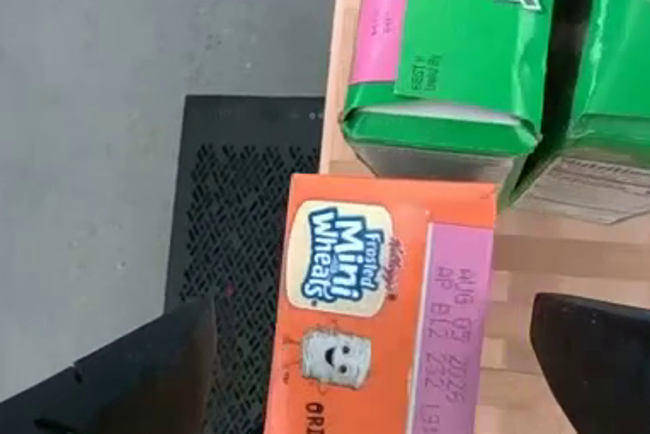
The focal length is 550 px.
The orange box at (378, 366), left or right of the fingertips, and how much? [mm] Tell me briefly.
Just about 1 mm right.
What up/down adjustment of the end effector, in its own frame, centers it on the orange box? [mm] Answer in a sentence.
The orange box is 7 mm down.
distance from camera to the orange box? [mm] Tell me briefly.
About 108 mm from the camera.
